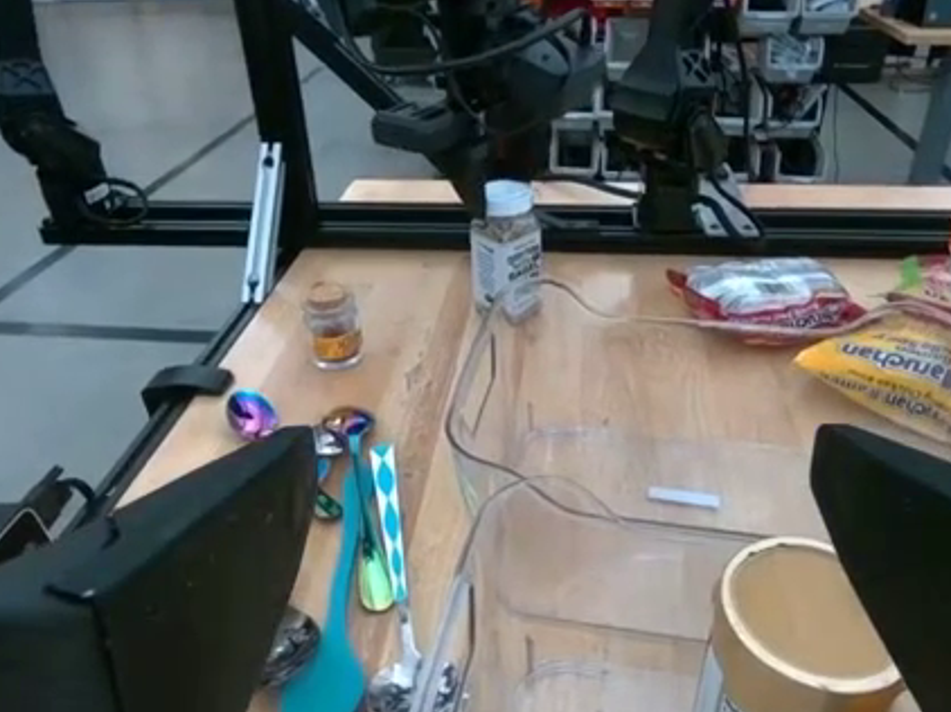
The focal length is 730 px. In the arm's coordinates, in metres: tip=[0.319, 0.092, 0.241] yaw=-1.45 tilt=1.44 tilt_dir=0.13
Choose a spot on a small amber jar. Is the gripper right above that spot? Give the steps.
Small amber jar: at (332, 325)
Where the gripper would land: below the image
Gap right in the image ≈ -0.145 m
Gap up in the image ≈ 0.385 m
Image right, in the arm's axes = (cos(yaw), sin(yaw)) = (cos(-1.45), sin(-1.45)) = (0.121, -0.993)
Image up, in the arm's axes = (-sin(yaw), cos(yaw)) = (0.993, 0.121)
Move = gap right × image right + gap up × image up = -0.145 × (0.121, -0.993) + 0.385 × (0.993, 0.121) = (0.365, 0.191) m
New position = tip + move = (0.319, 0.092) + (0.365, 0.191) = (0.684, 0.283) m
Length of the move = √(0.365² + 0.191²) = 0.412 m
Lined up (within 0.02 m)? 0.412 ≥ 0.02, so no
